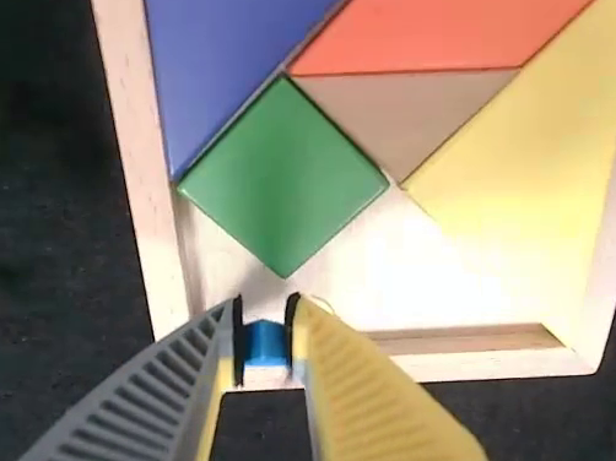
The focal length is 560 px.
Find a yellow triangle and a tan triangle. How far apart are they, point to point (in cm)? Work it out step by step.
Yellow triangle: pixel (541, 175), depth ≈ 13.2 cm
Tan triangle: pixel (408, 117), depth ≈ 12.5 cm
Gap in the image plane ≈ 3.6 cm
Depth gap = 13.2 - 12.5 = 0.7 cm
Distance = sqrt(gap in the image plane^2 + depth gap^2) = sqrt(3.6^2 + 0.7^2) = 3.7 cm
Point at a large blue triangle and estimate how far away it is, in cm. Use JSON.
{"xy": [230, 30], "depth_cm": 11.7}
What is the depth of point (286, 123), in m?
0.12
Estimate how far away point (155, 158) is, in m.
0.13
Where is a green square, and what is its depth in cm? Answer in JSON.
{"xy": [285, 183], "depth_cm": 12.9}
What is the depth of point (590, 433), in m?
0.17
